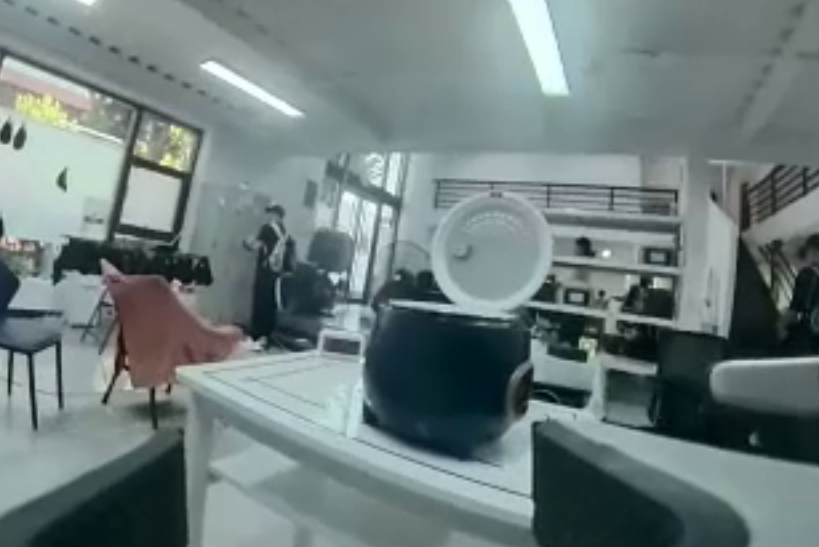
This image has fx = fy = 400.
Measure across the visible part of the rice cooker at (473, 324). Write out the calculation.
Real span ≈ 23.8 cm
Endpoints: (383, 310), (528, 333)
Span in the image = √((528 − 383)² + (333 − 310)²) = 147 px
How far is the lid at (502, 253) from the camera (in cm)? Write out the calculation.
Real span ≈ 25.7 cm
Endpoints: (433, 253), (550, 253)
Span in the image = 550 − 433 = 117 px
Distance from the camera = focal length × real span / span in the image = 400 × 25.7 / 117 = 87.9 cm
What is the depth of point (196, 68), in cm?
392.8
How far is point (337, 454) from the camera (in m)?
0.571
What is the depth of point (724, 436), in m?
1.436
